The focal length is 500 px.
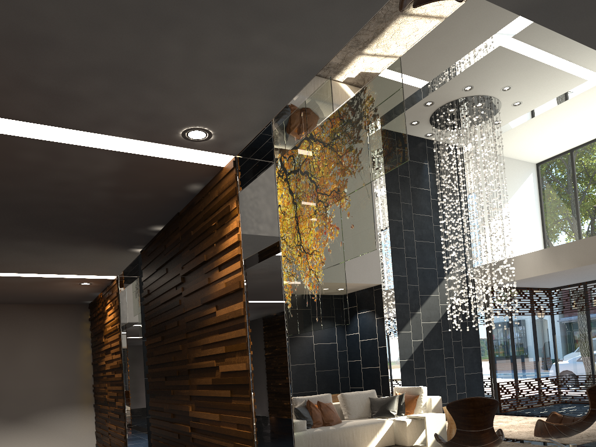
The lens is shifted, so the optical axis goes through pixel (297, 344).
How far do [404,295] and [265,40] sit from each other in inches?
316

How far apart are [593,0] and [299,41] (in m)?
1.29

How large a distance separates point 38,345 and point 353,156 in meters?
7.28

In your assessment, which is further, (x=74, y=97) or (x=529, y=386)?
(x=529, y=386)

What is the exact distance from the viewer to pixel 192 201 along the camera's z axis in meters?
4.27

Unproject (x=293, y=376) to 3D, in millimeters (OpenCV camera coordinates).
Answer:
(-99, 644, 10034)

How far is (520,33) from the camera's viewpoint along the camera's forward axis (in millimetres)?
7324

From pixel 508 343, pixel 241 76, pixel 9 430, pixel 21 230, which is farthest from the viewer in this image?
pixel 508 343

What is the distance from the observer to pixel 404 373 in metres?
9.80

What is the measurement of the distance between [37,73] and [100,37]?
1.46ft

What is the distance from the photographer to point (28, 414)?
899 cm

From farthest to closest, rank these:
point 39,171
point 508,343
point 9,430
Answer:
point 508,343 → point 9,430 → point 39,171

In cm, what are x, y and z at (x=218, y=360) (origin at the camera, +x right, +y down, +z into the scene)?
(-61, 13, 387)

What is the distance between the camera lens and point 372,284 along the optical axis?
9.70 m

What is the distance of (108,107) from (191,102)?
46 centimetres

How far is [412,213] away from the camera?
10240 millimetres

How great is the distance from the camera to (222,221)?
369 centimetres

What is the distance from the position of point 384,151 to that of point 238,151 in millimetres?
1247

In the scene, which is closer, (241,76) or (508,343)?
(241,76)

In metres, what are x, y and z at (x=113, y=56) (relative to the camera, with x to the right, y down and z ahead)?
(-0.85, -1.33, 2.32)

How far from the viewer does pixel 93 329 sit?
9.34 metres

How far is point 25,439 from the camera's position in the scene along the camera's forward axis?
8.93 meters

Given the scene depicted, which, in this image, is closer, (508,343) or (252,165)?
(252,165)
